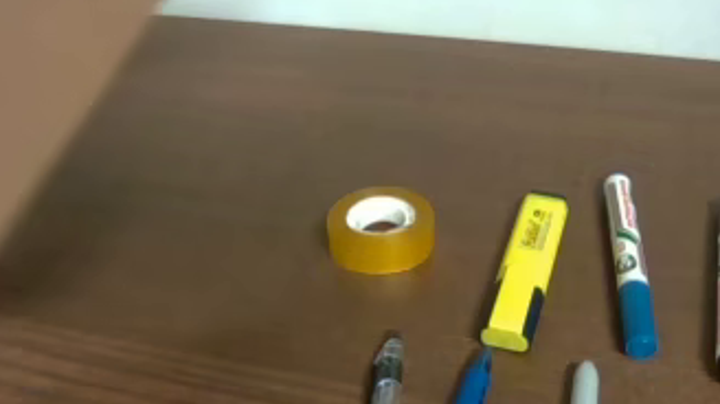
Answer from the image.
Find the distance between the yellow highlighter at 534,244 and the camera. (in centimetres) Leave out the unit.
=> 36.7
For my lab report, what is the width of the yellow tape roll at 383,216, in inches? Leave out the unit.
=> 2.1
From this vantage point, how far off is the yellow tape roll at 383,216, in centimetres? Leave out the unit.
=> 38.5
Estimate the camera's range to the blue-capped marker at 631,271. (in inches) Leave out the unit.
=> 13.7
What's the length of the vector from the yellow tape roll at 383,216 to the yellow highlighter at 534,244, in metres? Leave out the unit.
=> 0.082
